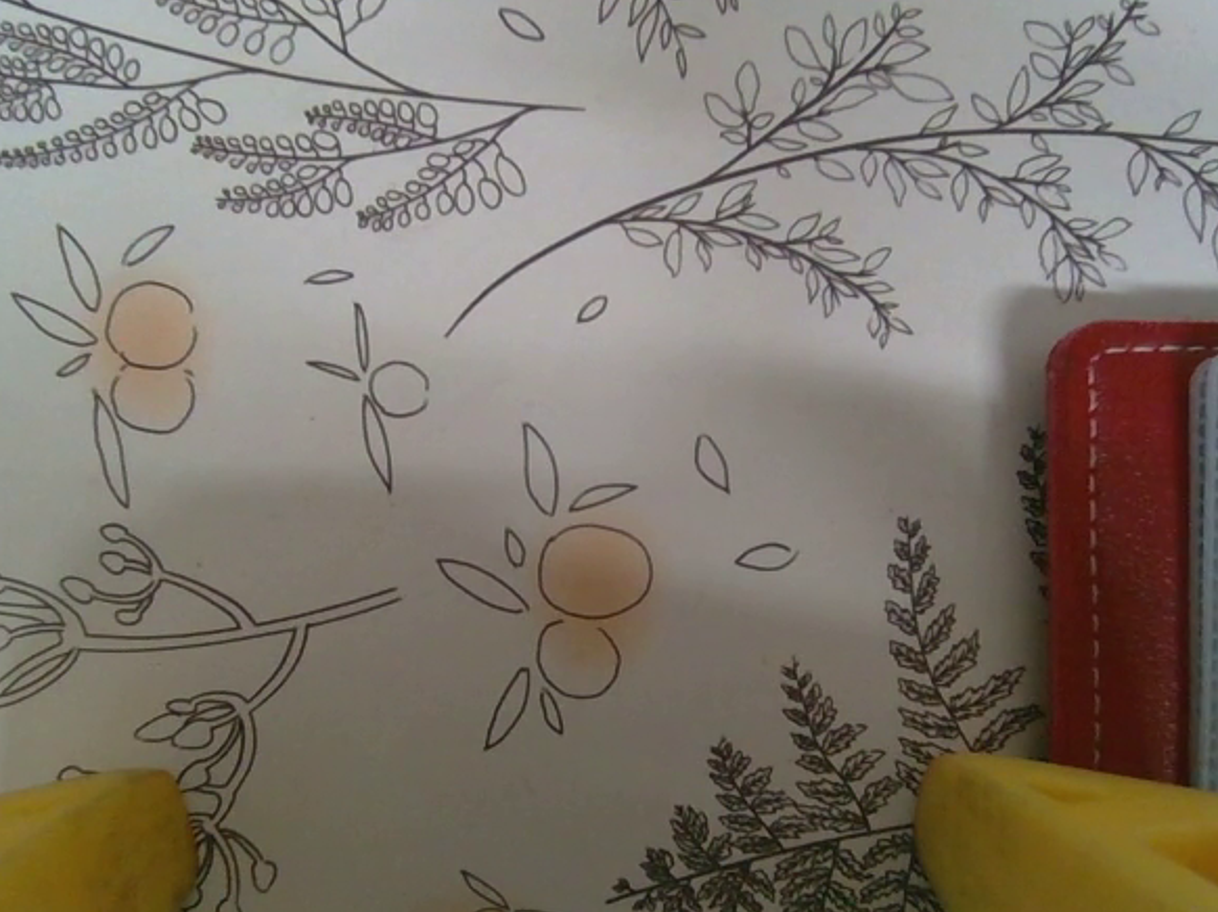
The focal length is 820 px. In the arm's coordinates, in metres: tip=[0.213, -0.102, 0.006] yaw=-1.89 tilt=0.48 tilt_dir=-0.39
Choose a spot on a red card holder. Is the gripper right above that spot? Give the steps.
Red card holder: pixel (1120, 377)
Spot straight below the gripper: (577, 786)
Offset right in the image ≈ 0.060 m
Offset up in the image ≈ 0.046 m
Image right, in the arm's axes = (cos(yaw), sin(yaw)) = (cos(-1.89), sin(-1.89)) = (-0.314, -0.949)
Image up, in the arm's axes = (-sin(yaw), cos(yaw)) = (0.949, -0.314)
Move = offset right × image right + offset up × image up = 0.060 × (-0.314, -0.949) + 0.046 × (0.949, -0.314) = (0.025, -0.071) m
Target = tip + move = (0.213, -0.102) + (0.025, -0.071) = (0.238, -0.173) m
Length of the move = √(0.025² + (-0.071)²) = 0.075 m
Lined up (within 0.02 m)? 0.075 ≥ 0.02, so no
